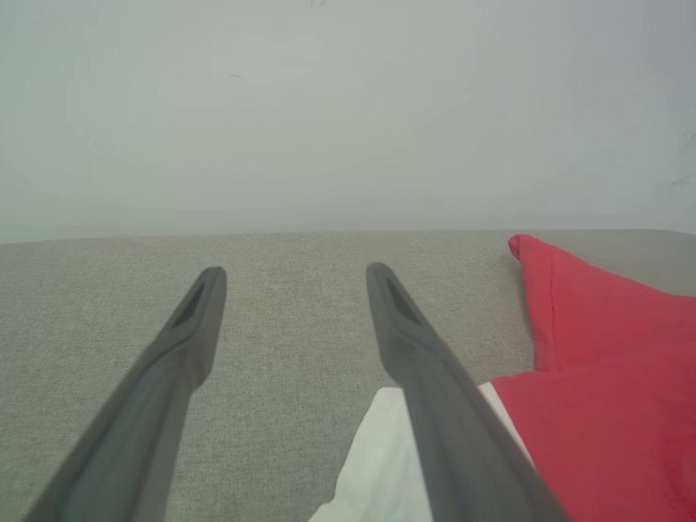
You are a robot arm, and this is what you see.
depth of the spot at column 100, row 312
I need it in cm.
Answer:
27.8 centimetres
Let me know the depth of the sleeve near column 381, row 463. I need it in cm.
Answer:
20.4 centimetres
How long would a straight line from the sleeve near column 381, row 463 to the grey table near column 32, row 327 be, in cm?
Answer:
28.1 centimetres
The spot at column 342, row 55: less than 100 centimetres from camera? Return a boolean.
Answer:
true
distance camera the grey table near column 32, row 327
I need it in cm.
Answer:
25.8 centimetres
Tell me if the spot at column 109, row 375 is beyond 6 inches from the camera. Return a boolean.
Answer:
true
